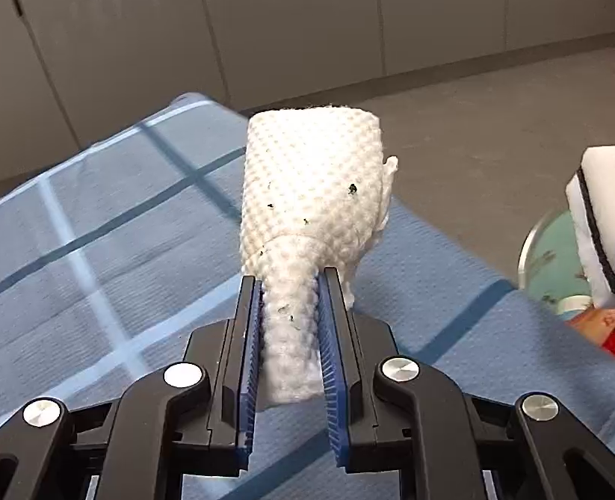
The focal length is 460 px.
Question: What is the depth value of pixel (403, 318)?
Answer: 23.5 cm.

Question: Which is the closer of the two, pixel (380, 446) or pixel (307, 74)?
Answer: Pixel (380, 446).

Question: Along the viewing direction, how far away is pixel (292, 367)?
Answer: 11.0 cm.

